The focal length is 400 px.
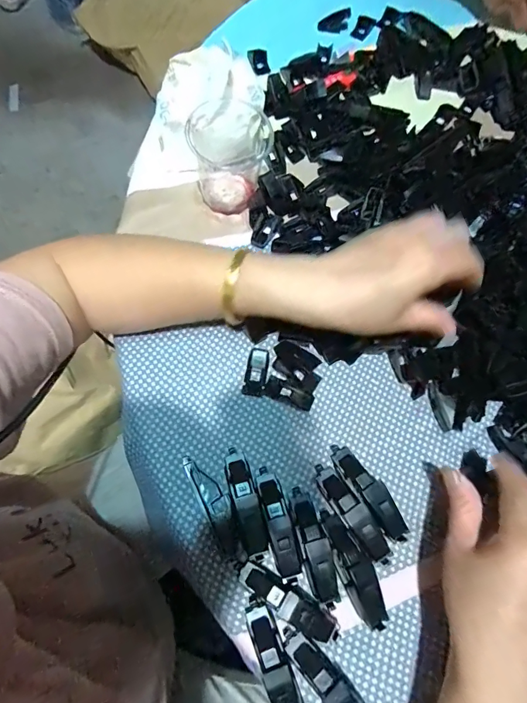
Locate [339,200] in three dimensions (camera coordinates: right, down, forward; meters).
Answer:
(0.076, -0.149, 0.409)

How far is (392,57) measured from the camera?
48.2cm

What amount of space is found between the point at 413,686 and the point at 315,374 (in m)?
0.229

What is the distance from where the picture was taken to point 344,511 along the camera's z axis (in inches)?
11.63

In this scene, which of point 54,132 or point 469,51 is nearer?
point 469,51

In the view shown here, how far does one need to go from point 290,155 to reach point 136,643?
1.584 ft

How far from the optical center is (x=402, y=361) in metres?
0.348

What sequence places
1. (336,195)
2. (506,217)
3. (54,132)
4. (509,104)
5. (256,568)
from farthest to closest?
(54,132) > (509,104) > (336,195) > (506,217) > (256,568)

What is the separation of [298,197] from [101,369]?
2.544 feet

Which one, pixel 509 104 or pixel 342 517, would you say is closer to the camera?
pixel 342 517

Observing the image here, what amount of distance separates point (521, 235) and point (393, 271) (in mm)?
166

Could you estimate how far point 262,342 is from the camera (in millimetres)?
349

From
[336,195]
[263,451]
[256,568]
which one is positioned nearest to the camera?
[256,568]

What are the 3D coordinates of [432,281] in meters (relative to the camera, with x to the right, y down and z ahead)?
(0.110, -0.044, 0.266)

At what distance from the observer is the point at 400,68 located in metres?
0.494

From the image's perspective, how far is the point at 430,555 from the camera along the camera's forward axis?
291 mm

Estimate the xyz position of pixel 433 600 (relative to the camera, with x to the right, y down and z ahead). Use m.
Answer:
(0.123, 0.181, 0.282)

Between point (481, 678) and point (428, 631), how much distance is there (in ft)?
0.195

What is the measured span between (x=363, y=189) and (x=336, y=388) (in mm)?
208

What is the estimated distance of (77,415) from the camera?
2.902 feet

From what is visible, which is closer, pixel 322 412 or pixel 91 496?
pixel 322 412

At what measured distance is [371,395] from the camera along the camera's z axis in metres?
0.340

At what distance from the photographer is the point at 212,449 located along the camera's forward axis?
1.028 feet
